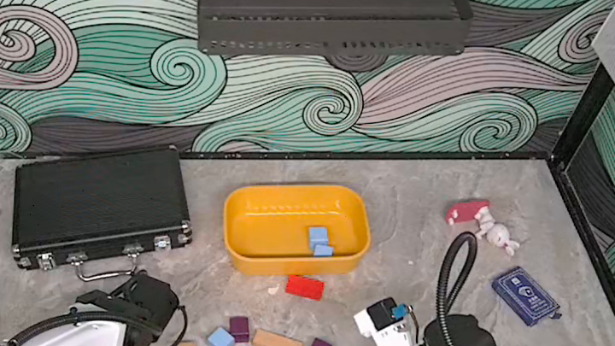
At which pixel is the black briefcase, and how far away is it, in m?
(50, 208), 1.068 m
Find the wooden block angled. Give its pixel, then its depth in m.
(262, 338), 0.976 m
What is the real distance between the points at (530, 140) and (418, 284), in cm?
44.0
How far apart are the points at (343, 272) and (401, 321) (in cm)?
32.2
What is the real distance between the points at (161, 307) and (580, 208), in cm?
89.1
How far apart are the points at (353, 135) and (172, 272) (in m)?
0.463
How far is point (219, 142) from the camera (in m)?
1.260
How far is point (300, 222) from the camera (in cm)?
111.7
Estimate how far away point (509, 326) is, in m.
0.994
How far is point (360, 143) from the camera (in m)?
1.254
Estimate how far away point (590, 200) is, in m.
1.196
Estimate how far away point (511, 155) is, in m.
1.276
